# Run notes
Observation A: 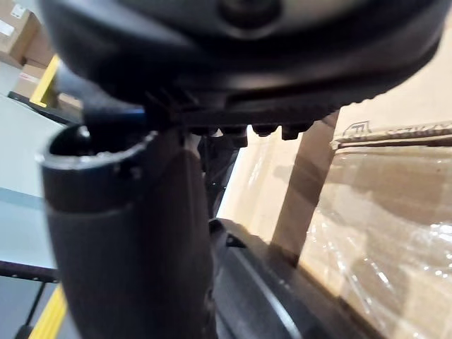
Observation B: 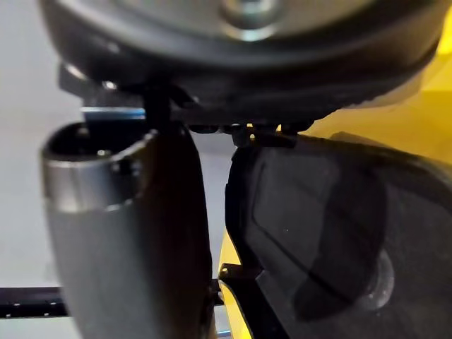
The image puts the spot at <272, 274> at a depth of 179 mm.
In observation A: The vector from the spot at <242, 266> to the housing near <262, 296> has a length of 28 mm.
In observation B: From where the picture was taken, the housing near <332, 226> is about 147 mm away.
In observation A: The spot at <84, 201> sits 42 mm from the camera.
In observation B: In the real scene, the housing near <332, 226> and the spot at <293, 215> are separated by 39 mm, point to point.
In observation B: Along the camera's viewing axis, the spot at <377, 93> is 64 mm out.
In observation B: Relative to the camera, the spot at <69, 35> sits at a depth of 46 mm.
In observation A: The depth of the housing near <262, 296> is 157 mm.
